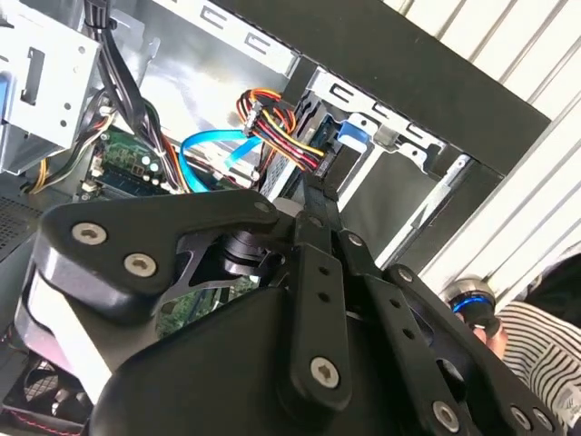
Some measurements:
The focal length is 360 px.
Out of the spot at (349, 90) and the spot at (44, 249), the one further from the camera is the spot at (349, 90).
Looking at the spot at (461, 246) and the spot at (117, 283), what sits nearer the lens is the spot at (117, 283).
The spot at (282, 173) has a depth from the camera of 22.3 centimetres.
